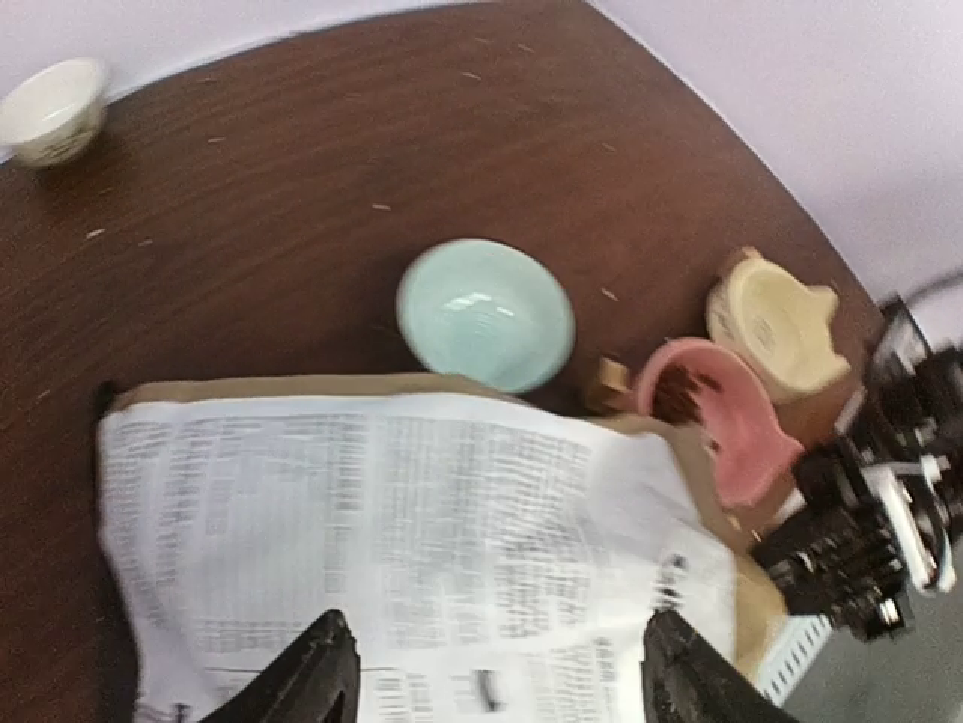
The off-center distance of the pale green bowl seen at (x=486, y=315) from the gripper centerline is 1.0 cm to the left.
The TCP must translate sideways to align with the pink bowl seen at (x=741, y=422), by 19.7 cm to the right.
The fingertips would draw level with the pale green bowl seen at (x=486, y=315) after a forward move of 27.9 cm.
The remaining forward travel before the fingers are even with the pink bowl seen at (x=741, y=422) is 26.9 cm.
